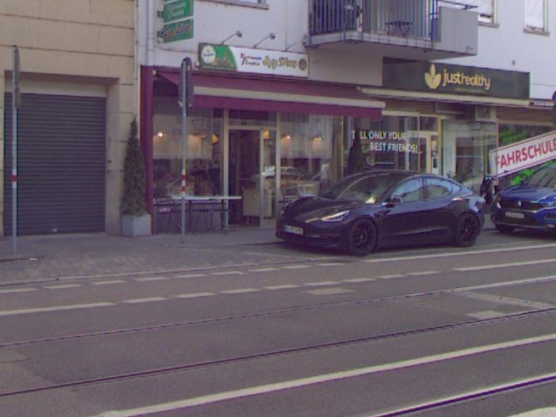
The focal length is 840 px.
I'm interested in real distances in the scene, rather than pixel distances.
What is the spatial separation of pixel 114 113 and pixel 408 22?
9.34 metres

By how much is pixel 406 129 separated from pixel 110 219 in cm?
974

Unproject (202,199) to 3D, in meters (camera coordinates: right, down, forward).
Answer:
(-1.67, -0.19, 18.06)

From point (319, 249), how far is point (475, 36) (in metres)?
11.0

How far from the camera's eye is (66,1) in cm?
1519

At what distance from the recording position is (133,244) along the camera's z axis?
14077mm

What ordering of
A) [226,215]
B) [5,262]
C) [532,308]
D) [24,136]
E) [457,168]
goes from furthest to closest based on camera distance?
[457,168] > [226,215] > [24,136] > [5,262] > [532,308]

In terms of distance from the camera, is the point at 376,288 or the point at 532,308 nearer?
the point at 532,308

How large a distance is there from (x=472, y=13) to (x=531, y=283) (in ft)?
38.7

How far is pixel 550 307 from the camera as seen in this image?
869cm

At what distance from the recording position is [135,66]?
16.3 meters

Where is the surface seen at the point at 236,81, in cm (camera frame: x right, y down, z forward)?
(-89, -257, 1751)

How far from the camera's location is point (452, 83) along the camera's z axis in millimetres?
22770

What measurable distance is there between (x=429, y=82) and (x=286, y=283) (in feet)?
43.4

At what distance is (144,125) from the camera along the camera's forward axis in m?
16.4

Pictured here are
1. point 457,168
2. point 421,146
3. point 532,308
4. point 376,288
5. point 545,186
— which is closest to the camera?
point 532,308

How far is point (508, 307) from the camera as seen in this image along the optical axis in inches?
350

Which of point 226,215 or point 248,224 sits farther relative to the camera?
point 226,215

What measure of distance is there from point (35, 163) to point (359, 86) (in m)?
8.52

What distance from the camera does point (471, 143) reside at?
26.2 metres

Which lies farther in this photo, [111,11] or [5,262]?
[111,11]

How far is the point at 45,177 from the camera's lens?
1555cm

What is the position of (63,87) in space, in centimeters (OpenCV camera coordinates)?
(-415, -224, 1566)
